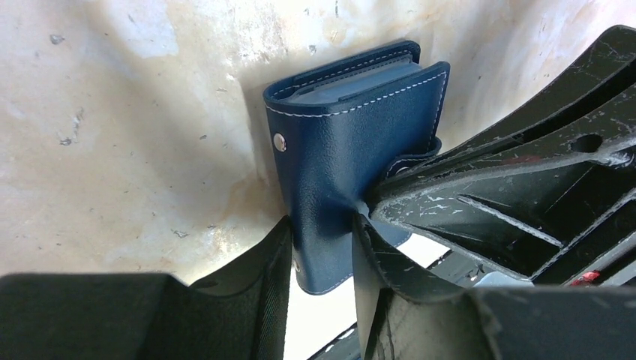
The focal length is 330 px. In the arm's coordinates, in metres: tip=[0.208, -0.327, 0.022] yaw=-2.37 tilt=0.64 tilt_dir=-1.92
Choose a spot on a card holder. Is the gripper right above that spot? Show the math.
Card holder: at (354, 112)
Where the gripper would land: (323, 222)
Offset right in the picture ~ 0.001 m
Offset up in the picture ~ 0.060 m
Picture right, in the arm's axes = (cos(yaw), sin(yaw)) = (cos(-2.37), sin(-2.37)) = (-0.717, -0.697)
Picture up, in the arm's axes = (-sin(yaw), cos(yaw)) = (0.697, -0.717)
Move = offset right * picture right + offset up * picture up = 0.001 * (-0.717, -0.697) + 0.060 * (0.697, -0.717) = (0.041, -0.044) m
Goal = tip + move = (0.208, -0.327) + (0.041, -0.044) = (0.249, -0.371) m
Length of the move = sqrt(0.041**2 + (-0.044)**2) = 0.060 m
Lined up (within 0.02 m)? 0.060 >= 0.02, so no
